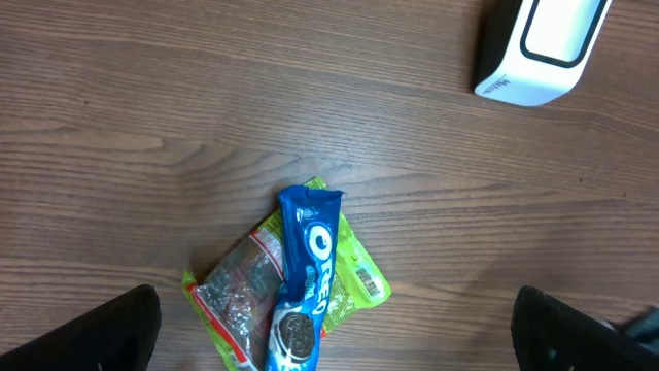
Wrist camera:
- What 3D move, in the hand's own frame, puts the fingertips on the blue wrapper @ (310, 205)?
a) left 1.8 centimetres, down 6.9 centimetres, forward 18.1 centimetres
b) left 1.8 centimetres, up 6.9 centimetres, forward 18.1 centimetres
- a
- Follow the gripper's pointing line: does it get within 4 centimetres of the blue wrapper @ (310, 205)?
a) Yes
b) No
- b
